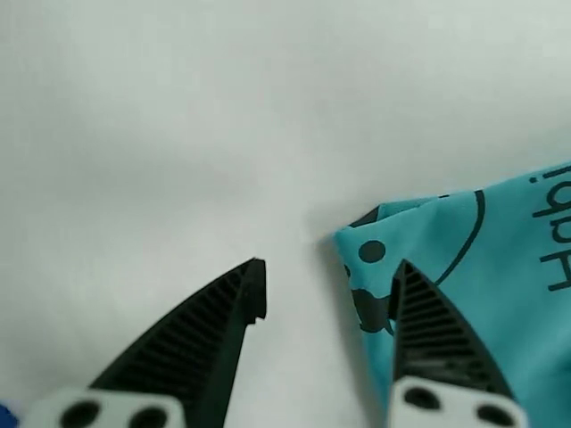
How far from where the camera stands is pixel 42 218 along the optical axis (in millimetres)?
204

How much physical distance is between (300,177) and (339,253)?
42 mm

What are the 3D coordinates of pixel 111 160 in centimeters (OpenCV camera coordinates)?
(-8.6, -2.6, 19.8)

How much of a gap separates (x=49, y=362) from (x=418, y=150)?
22.0 cm

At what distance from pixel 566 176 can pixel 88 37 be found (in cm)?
23.0

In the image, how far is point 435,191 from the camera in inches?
7.70

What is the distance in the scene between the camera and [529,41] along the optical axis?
18.5cm

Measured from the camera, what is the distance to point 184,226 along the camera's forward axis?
202 mm

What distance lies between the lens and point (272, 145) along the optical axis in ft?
0.639

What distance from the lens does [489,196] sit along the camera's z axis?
0.625 feet

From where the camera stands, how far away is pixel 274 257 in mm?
203

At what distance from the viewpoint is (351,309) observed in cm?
20.6

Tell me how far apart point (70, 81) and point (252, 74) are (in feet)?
0.287

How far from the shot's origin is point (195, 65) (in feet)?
0.626

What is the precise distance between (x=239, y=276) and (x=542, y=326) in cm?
15.5

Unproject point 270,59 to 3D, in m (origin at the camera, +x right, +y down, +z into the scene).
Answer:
(-0.007, -0.072, 0.189)

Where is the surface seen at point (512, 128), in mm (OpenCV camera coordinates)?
(107, -40, 191)

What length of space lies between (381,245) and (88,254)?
14.7 cm
